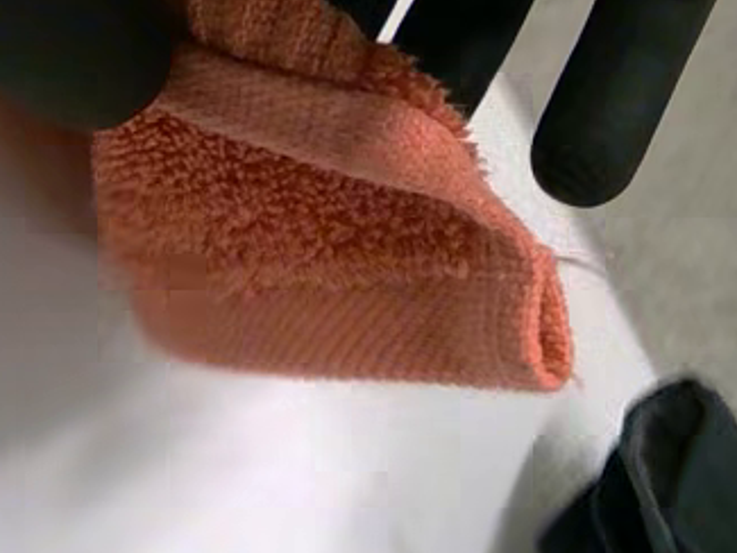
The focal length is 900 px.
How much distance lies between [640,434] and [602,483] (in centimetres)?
2.3

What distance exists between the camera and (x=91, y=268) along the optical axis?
0.23m

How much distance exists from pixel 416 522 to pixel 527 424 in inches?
4.68

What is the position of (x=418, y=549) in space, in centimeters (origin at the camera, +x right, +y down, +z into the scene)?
(1.6, 8.8, 30.4)

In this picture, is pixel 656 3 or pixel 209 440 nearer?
pixel 656 3

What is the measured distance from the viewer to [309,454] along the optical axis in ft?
0.90

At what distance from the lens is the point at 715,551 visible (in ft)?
0.92

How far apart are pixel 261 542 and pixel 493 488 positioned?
13.9cm

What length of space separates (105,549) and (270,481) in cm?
6.3

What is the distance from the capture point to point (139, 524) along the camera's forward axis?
0.21m

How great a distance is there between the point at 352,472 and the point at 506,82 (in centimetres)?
41.3

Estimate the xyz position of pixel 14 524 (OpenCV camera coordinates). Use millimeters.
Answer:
(-73, 51, 186)

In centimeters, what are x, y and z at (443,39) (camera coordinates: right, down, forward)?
(1.1, -3.5, 13.1)

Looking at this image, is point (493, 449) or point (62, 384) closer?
point (62, 384)

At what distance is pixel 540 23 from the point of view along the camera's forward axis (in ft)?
2.02

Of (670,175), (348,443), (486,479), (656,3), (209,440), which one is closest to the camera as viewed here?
(656,3)

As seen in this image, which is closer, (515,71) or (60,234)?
(60,234)

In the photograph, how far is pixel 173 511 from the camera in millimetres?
224

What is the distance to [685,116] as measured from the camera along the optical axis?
1.952 feet

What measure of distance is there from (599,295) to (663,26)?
50.3cm

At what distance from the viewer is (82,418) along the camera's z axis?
0.691ft

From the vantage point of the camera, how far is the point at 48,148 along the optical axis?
227 millimetres

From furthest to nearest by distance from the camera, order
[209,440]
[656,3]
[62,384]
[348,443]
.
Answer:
1. [348,443]
2. [209,440]
3. [62,384]
4. [656,3]
